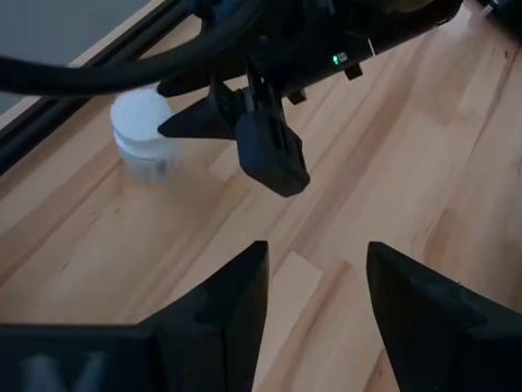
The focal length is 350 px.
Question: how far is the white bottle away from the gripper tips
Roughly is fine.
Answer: roughly 0.22 metres

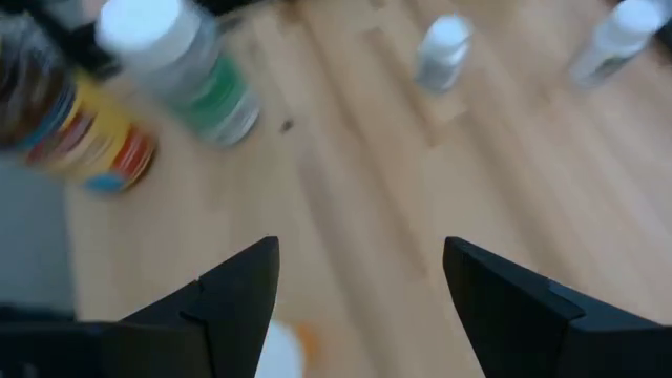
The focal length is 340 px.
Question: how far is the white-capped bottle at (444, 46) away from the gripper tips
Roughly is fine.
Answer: roughly 0.34 metres

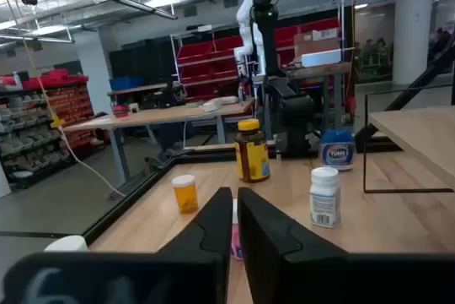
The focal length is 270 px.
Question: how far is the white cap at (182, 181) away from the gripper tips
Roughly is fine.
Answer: roughly 0.42 metres

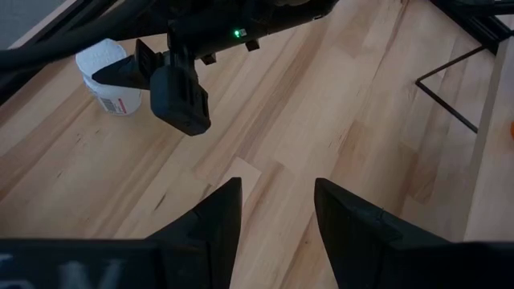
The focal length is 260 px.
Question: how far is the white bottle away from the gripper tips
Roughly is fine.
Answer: roughly 0.25 metres

